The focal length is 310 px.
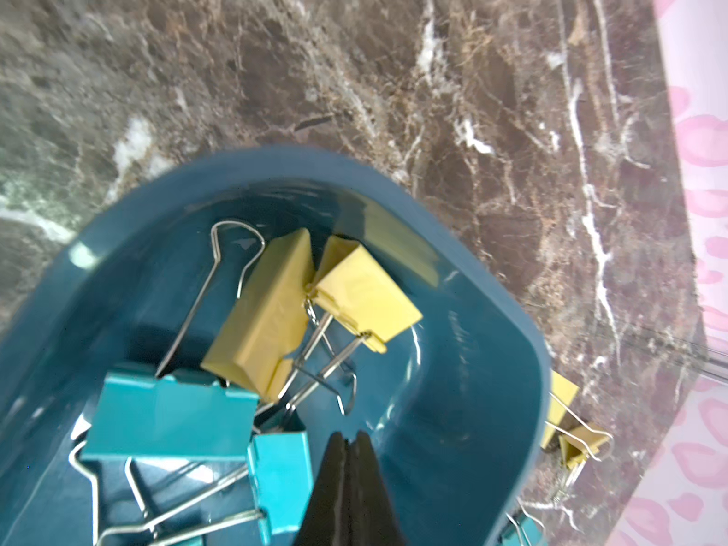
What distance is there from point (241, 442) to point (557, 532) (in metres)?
0.395

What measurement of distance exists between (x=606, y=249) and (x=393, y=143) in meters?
0.218

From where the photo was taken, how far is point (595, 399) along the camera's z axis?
0.311 meters

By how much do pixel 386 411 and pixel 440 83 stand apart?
155 millimetres

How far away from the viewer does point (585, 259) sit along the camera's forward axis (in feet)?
0.804

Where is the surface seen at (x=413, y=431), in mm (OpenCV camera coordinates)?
(25, 76, 160)

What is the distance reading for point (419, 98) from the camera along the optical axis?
0.143m

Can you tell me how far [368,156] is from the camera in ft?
0.446

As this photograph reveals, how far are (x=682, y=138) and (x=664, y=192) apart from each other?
48mm

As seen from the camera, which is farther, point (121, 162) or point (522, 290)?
point (522, 290)

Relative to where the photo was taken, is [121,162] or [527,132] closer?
[121,162]

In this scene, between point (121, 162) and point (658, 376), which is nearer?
point (121, 162)

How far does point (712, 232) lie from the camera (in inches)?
13.59

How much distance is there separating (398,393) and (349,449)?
0.280 feet

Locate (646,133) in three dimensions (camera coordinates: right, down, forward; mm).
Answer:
(217, -101, 251)

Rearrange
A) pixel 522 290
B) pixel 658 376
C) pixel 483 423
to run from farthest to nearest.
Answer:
1. pixel 658 376
2. pixel 522 290
3. pixel 483 423

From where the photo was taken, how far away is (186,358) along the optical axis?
11.2 cm

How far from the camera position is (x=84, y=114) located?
8.7 cm

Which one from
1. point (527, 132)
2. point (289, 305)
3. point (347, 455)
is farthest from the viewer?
point (527, 132)

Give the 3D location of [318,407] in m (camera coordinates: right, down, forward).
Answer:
(-0.022, 0.060, 0.146)

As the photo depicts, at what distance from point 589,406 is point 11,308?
40.6 centimetres

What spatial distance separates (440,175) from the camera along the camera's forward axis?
0.158 meters

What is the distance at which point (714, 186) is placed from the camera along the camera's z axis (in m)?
0.310
